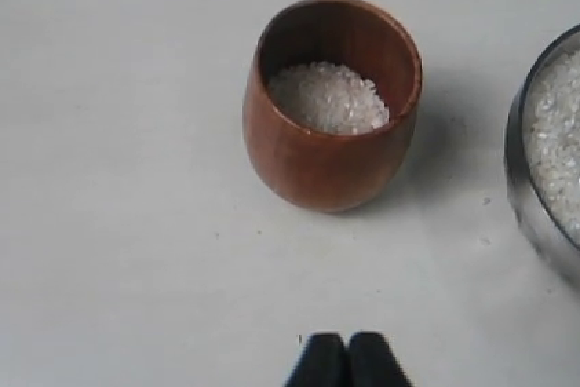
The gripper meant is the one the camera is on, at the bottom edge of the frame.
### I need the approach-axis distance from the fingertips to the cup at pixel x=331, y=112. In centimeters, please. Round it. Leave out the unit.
20

